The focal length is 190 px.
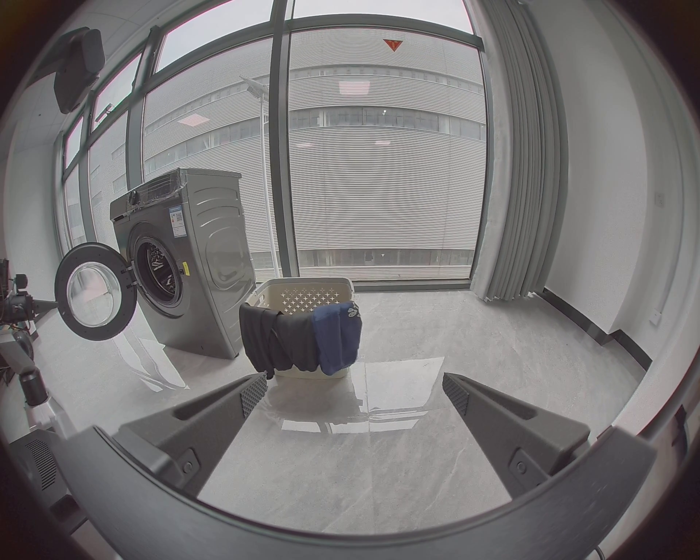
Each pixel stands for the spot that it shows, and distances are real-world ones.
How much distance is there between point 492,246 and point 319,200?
47.64 inches

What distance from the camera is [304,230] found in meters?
1.32

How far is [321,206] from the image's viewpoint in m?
1.25

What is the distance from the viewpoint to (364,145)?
42.65 inches

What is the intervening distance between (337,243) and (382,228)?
343 mm

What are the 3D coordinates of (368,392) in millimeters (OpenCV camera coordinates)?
(71, 433, 664)

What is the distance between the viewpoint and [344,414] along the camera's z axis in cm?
58.0

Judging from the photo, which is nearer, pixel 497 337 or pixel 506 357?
pixel 506 357

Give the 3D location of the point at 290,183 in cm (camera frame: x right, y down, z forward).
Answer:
(-40.8, -65.8, 117.5)

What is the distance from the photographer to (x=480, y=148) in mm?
1055

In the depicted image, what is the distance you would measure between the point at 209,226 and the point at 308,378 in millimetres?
733

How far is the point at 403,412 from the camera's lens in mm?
577

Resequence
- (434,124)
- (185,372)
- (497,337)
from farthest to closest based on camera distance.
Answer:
1. (434,124)
2. (497,337)
3. (185,372)

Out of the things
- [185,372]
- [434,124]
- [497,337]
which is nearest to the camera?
[185,372]

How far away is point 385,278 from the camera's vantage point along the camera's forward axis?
1482mm

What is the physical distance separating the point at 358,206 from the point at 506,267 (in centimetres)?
112.4

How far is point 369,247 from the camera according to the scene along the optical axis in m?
1.38

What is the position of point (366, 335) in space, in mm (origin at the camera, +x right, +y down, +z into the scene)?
(86, 295, 978)

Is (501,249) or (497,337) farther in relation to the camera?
(501,249)

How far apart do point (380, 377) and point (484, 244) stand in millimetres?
1128

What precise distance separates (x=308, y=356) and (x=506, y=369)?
88.4 centimetres

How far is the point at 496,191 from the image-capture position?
0.97 m

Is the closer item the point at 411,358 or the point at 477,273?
the point at 411,358
